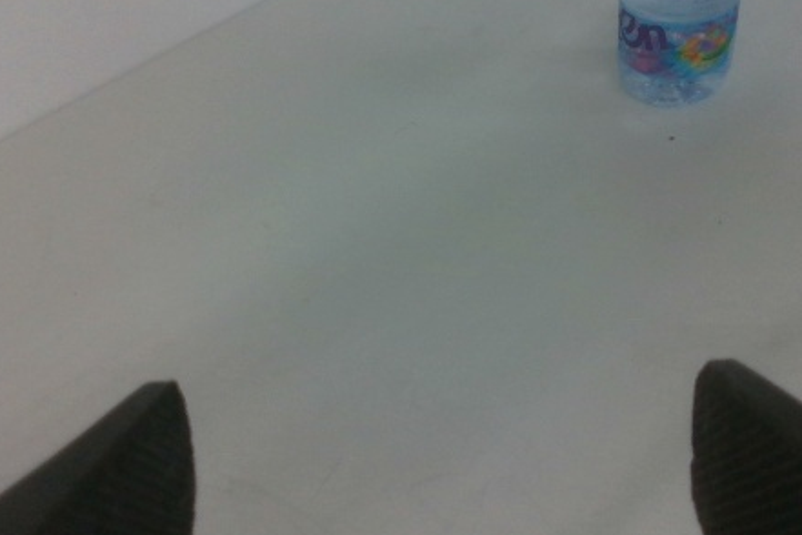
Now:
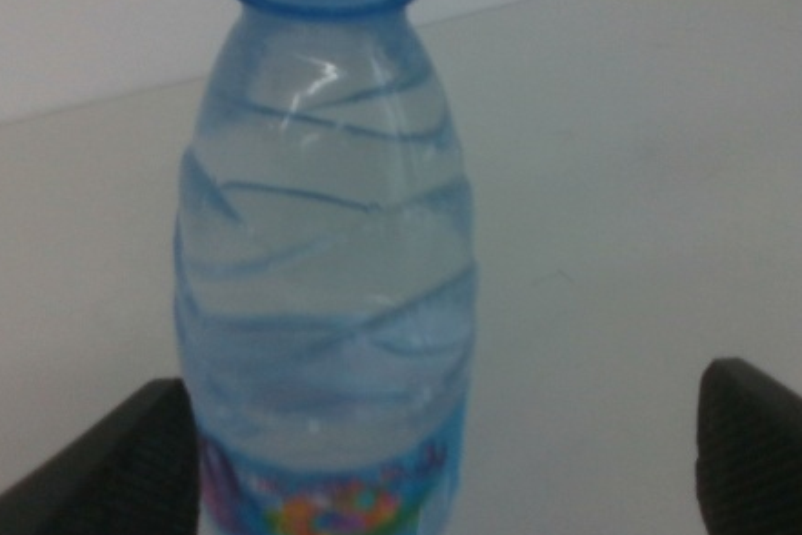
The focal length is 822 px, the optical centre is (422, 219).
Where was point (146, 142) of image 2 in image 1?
[160, 91]
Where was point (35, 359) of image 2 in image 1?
[128, 229]
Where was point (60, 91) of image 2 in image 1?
[98, 71]
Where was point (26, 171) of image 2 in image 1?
[93, 127]
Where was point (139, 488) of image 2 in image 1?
on the gripper
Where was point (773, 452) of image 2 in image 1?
on the gripper
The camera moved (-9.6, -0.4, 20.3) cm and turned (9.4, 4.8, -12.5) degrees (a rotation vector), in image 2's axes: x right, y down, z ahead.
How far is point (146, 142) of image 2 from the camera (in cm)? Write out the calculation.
In image 1: (160, 91)
Lens distortion: small
Without the rotation = (160, 91) rotated by (-9.4, -4.8, 12.5) degrees = (108, 163)
Parallax in x = 108 - 146 = -38 px
Pixels from centre = 108 - 422 = -314 px
Depth = (focal length · move right - pixels from centre · move ahead) / parallax = (822 · (-9.6) - (-314) · 20.3) / (-38) = (-7891.2 - (-6374.2)) / (-38) = -1517 / (-38) = 39.9 cm
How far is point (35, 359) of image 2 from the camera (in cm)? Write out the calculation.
In image 1: (128, 229)
Lens distortion: small
Without the rotation = (128, 229) rotated by (-9.4, -4.8, 12.5) degrees = (35, 292)
Parallax in y = 292 - 359 = -67 px
Pixels from centre = 292 - 219 = 73 px
Depth = (focal length · move down - pixels from centre · move ahead) / parallax = (822 · (-0.4) - 73 · 20.3) / (-67) = (-328.8 - 1481.9) / (-67) = -1810.7 / (-67) = 27.0 cm
